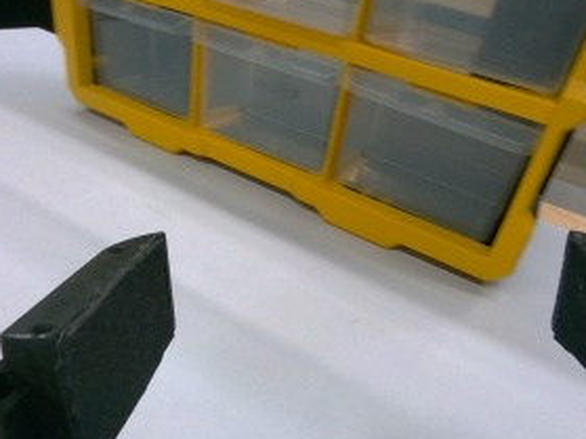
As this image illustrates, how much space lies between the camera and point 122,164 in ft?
1.154

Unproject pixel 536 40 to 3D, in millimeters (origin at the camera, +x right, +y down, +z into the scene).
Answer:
(124, -91, 225)

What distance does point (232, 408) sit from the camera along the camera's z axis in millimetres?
188

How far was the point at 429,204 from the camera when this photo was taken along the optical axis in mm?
292

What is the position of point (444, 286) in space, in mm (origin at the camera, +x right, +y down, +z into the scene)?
(94, 42, 277)

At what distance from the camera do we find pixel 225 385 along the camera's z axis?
7.75 inches

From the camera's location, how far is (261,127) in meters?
0.340

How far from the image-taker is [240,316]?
0.234m

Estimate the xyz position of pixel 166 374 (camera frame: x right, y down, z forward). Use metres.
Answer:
(-0.053, 0.066, 0.198)

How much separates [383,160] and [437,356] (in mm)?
130

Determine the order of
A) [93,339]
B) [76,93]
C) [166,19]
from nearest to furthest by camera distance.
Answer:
1. [93,339]
2. [166,19]
3. [76,93]

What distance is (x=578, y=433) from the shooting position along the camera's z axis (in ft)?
0.646

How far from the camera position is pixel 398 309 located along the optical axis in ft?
0.832

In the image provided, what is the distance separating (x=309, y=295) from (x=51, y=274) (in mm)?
134

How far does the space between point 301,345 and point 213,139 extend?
192 mm

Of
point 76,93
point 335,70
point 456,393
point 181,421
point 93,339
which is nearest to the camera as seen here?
point 93,339

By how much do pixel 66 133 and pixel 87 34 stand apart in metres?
0.086

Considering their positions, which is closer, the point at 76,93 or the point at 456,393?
the point at 456,393

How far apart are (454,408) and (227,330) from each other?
11.2cm

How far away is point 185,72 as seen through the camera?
0.357 m

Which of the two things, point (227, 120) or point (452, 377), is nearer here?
point (452, 377)

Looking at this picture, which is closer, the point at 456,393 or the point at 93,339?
the point at 93,339

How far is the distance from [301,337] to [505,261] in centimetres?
13.2
